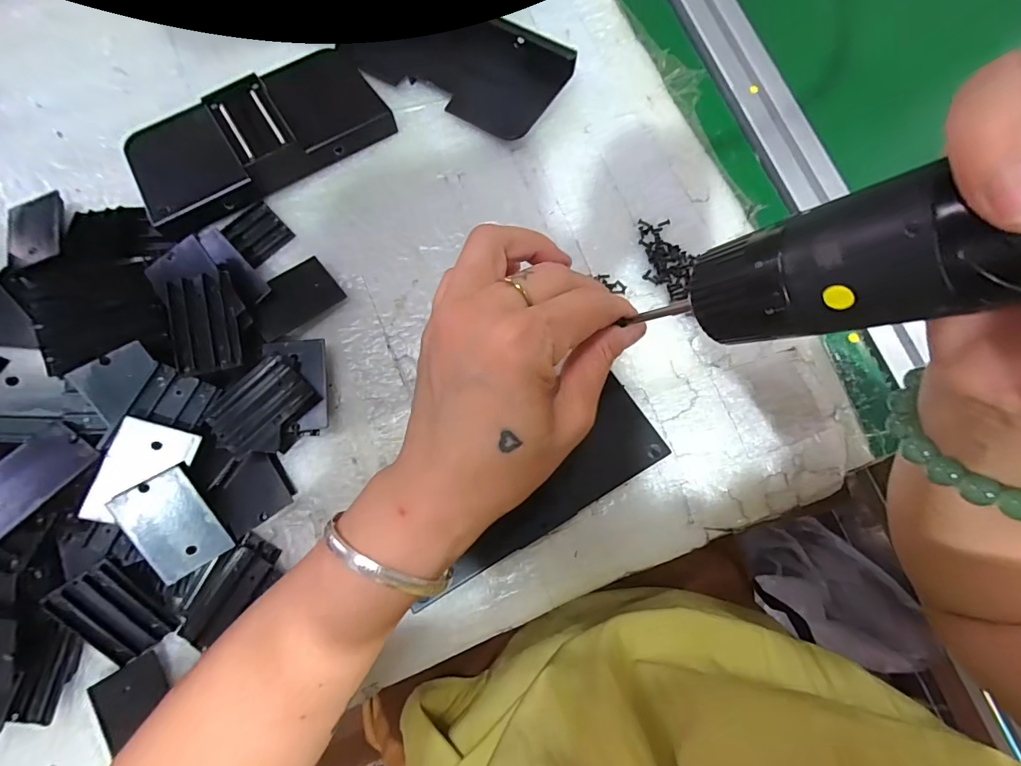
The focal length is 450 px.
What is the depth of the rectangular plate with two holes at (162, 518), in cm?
24.5
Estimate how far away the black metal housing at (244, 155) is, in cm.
30.1
